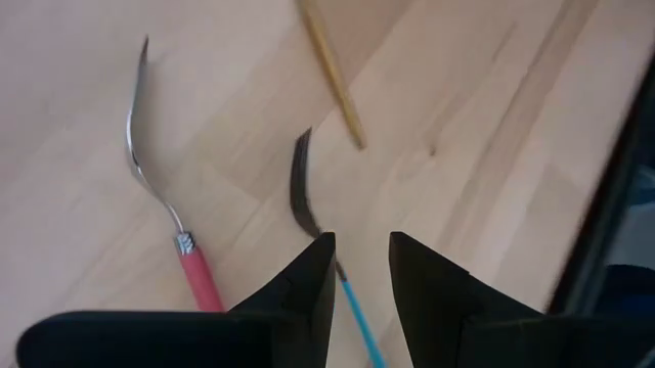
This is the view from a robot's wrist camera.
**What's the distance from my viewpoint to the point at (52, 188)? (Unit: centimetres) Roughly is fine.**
About 14 cm

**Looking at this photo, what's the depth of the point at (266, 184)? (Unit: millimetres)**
About 171 mm

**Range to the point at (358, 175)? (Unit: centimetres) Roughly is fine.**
About 19 cm

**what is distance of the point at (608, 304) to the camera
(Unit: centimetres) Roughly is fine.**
About 23 cm

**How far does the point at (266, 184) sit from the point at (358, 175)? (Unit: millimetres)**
About 51 mm

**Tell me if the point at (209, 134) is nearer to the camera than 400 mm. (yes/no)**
Yes

